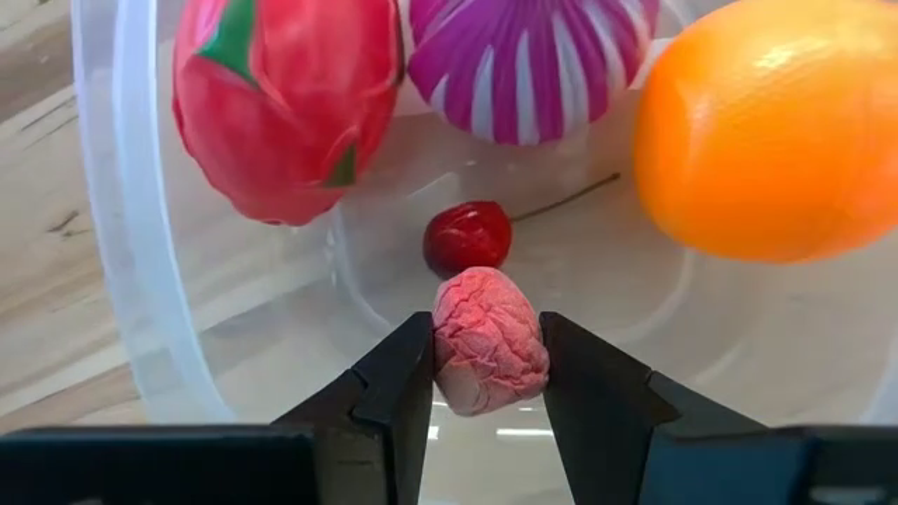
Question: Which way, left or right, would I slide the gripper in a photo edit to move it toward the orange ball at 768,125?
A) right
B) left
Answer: A) right

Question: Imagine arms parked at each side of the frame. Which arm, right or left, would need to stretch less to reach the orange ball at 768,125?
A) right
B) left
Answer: A) right

